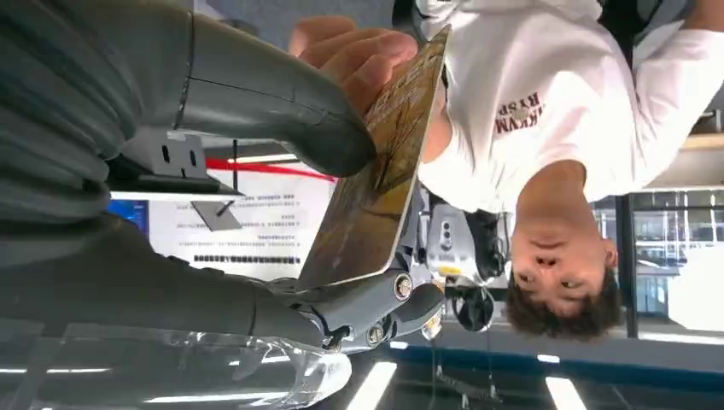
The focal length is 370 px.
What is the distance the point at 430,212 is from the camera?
6.063ft

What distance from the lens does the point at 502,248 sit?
1725mm

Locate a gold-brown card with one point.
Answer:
(376,196)
